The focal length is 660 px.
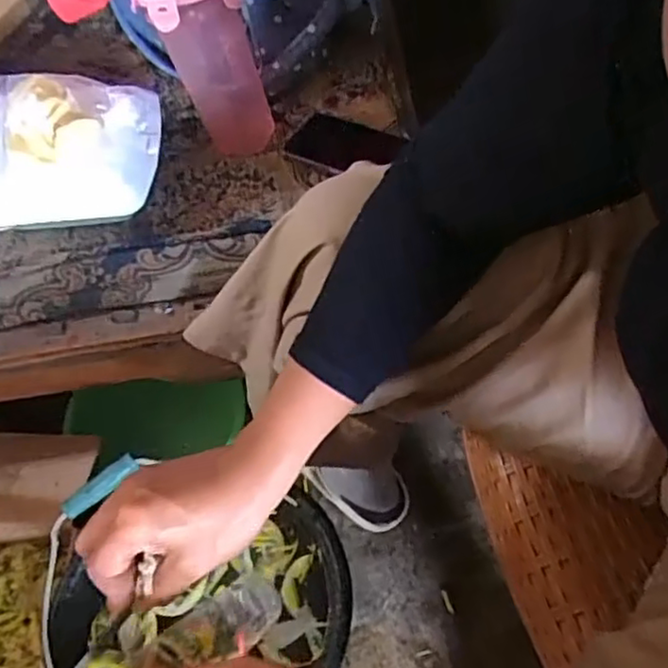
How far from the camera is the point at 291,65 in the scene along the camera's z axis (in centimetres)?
70.8

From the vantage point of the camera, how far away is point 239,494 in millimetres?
390

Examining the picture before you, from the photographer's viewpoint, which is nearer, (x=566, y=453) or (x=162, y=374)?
(x=566, y=453)

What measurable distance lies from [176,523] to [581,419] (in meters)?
0.286

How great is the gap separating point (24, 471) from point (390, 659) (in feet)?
1.591

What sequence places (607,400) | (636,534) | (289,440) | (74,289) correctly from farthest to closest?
1. (74,289)
2. (636,534)
3. (607,400)
4. (289,440)

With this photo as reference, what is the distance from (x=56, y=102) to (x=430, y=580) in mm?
675

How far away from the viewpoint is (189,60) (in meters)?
0.687

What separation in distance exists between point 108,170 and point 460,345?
373 mm

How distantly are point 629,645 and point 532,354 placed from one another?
0.642 ft

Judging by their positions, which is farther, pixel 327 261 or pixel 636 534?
pixel 636 534

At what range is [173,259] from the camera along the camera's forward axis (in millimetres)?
657

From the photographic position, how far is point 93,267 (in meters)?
0.661

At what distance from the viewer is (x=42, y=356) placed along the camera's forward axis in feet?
2.256

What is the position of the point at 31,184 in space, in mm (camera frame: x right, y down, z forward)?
(-274, -136, 606)

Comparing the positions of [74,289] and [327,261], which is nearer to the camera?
[327,261]

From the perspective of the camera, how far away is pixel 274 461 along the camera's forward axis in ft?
1.300

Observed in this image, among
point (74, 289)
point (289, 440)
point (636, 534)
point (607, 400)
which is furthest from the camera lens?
point (74, 289)

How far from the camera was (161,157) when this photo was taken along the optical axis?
2.308 ft

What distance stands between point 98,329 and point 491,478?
0.413 metres

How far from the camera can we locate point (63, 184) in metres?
0.611

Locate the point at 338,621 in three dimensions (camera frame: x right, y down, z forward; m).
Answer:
(0.005, 0.259, 0.613)

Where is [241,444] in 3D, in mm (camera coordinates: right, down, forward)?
(-56, 67, 408)
